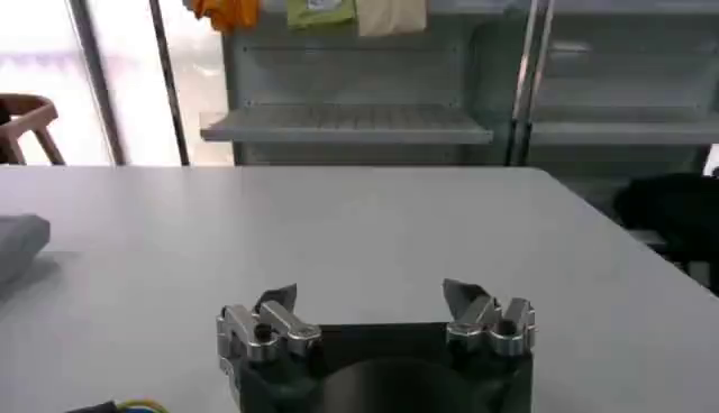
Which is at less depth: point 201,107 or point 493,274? point 493,274
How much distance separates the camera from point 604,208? 1.50 metres
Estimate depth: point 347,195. 0.52 metres
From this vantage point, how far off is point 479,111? 1.36 metres
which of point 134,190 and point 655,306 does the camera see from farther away point 134,190
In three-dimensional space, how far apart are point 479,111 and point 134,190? 1.17 metres
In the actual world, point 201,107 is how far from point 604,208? 1.80 metres
